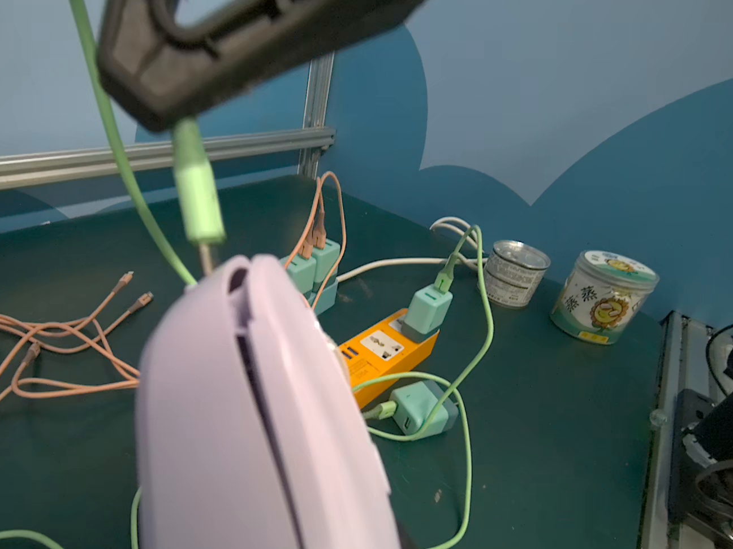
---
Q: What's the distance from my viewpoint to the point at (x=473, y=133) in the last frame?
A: The point at (x=473, y=133) in the last frame sits about 70.8 cm away.
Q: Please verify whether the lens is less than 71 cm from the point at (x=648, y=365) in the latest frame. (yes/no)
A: yes
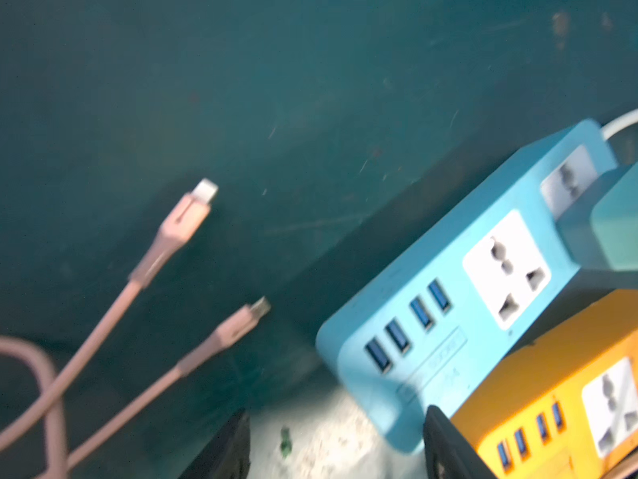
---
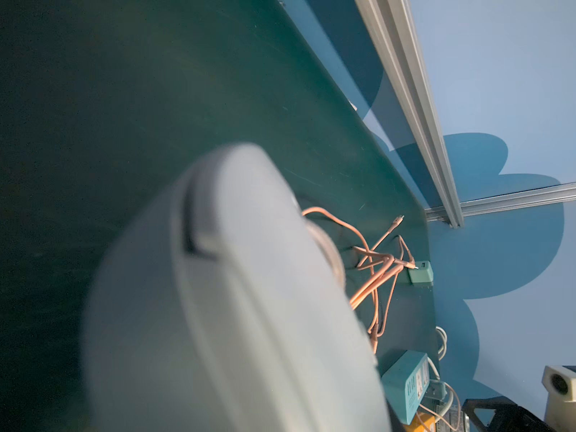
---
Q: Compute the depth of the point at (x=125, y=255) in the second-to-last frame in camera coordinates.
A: It's about 10.2 cm away.
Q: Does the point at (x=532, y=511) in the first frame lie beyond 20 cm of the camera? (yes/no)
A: yes
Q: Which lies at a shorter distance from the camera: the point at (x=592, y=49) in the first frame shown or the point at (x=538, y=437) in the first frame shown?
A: the point at (x=538, y=437) in the first frame shown
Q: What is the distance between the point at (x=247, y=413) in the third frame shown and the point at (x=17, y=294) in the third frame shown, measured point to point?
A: I'd say 8.0 cm.
